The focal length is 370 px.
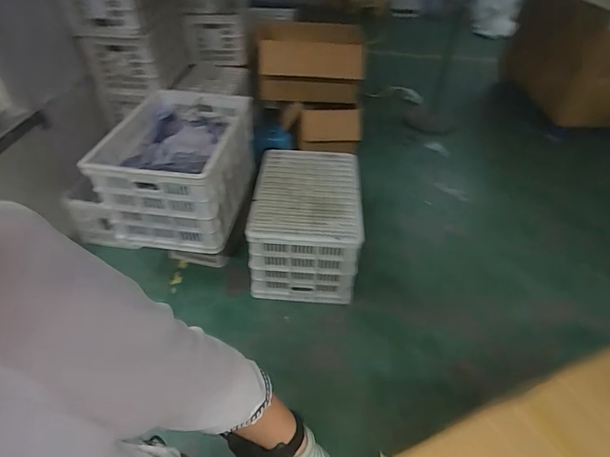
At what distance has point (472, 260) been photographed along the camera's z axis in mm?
2143

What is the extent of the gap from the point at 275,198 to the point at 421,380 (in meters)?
0.956

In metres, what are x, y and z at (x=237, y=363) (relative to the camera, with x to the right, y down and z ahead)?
(-0.075, 0.150, 0.410)

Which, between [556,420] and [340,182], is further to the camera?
[340,182]

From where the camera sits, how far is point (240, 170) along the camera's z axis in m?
1.578

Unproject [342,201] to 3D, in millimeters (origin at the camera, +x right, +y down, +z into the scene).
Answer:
(168, -122, 1657)

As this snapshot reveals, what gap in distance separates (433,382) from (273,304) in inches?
29.29

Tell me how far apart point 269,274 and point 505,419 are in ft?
3.634

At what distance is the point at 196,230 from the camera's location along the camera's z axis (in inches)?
58.04

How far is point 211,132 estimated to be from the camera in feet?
6.045

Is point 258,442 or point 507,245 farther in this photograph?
point 507,245

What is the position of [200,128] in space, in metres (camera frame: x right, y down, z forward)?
(-0.525, -0.503, 1.842)

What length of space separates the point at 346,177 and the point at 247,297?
2.415 ft

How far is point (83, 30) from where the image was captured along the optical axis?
2020 mm

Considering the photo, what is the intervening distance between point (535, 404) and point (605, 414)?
4.34 inches

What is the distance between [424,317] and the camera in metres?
1.939

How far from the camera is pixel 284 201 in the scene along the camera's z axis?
5.357 ft

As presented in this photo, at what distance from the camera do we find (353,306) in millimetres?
1738

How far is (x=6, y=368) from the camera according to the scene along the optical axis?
135 mm

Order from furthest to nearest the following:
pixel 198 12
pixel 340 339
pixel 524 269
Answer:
1. pixel 198 12
2. pixel 524 269
3. pixel 340 339

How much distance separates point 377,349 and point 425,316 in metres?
0.487

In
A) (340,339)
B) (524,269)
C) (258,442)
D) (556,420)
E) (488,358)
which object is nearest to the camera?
(258,442)

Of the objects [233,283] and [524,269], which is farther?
[524,269]
